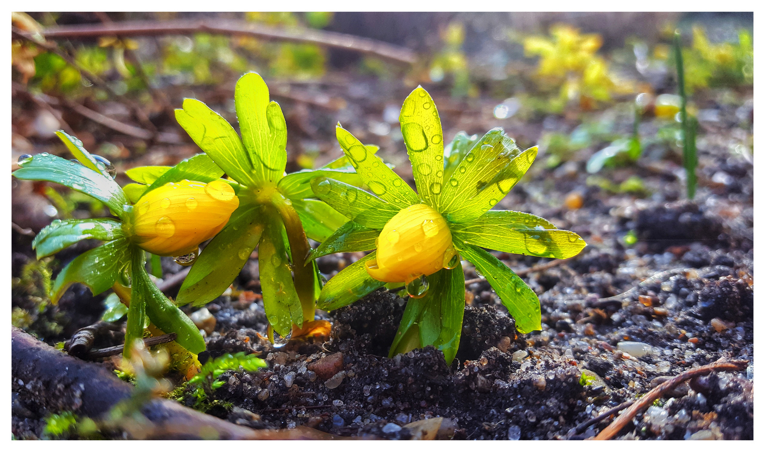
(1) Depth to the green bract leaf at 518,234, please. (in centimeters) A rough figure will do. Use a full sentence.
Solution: From the viewpoint of this photo, the green bract leaf at 518,234 is 11 cm away.
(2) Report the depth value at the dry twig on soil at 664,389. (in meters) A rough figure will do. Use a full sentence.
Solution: The z-distance from the camera to the dry twig on soil at 664,389 is 0.12 m.
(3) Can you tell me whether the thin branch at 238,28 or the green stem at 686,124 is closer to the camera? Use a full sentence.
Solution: Of the thin branch at 238,28 and the green stem at 686,124, the lower depth value goes to the green stem.
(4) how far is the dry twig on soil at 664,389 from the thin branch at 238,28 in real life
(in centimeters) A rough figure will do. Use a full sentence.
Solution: The distance separating the thin branch at 238,28 and the dry twig on soil at 664,389 is roughly 21 cm.
